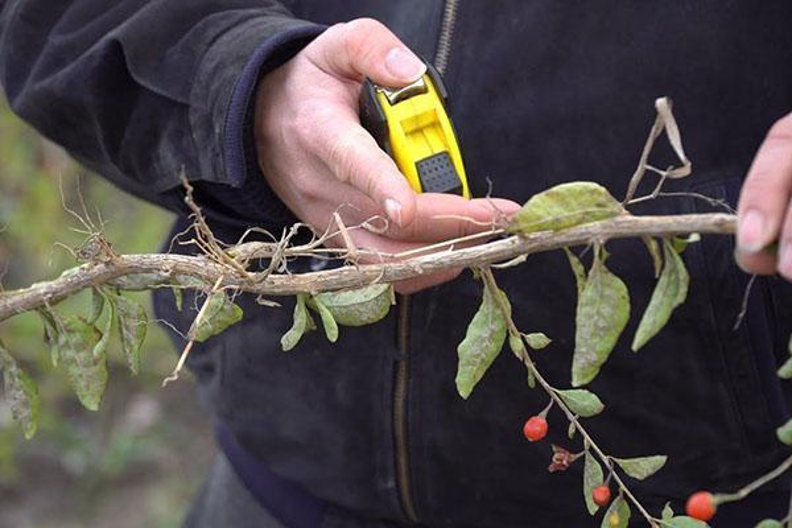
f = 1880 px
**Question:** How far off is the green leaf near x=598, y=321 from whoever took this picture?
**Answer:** 30.2 inches

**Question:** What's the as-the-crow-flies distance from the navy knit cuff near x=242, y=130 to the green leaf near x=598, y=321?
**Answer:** 10.5 inches

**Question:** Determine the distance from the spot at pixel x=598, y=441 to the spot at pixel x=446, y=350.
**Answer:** 3.8 inches

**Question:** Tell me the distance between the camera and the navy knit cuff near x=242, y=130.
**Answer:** 37.8 inches

